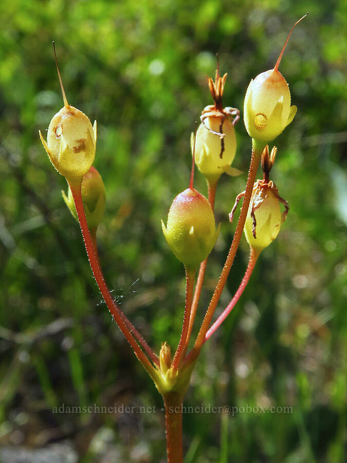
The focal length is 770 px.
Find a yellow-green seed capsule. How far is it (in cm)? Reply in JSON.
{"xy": [70, 141], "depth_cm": 7.3}
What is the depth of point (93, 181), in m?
0.086
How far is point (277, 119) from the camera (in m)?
0.075
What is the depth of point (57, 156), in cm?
7.4
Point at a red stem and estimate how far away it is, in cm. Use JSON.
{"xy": [233, 247], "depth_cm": 7.6}
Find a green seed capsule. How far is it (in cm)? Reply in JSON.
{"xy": [190, 228], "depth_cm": 7.5}
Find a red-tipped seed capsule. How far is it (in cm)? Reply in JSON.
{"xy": [268, 103], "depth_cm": 7.4}
